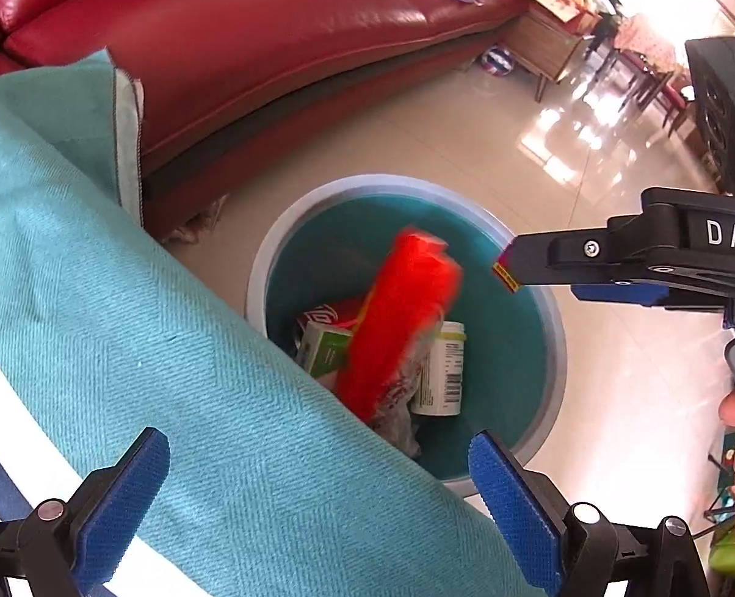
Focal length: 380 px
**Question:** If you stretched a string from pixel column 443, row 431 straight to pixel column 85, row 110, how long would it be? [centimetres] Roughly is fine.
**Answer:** roughly 49 centimetres

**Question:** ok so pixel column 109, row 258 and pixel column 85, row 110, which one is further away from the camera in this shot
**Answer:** Pixel column 85, row 110 is farther.

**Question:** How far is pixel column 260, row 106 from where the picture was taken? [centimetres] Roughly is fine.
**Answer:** Around 50 centimetres.

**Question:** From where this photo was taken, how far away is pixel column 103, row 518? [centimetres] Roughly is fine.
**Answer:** About 6 centimetres from the camera.

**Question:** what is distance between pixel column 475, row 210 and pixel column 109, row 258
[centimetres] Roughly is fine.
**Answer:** Approximately 26 centimetres.

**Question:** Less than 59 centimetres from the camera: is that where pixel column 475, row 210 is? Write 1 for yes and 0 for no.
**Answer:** 1

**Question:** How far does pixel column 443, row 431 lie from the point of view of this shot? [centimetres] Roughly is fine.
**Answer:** Approximately 36 centimetres.

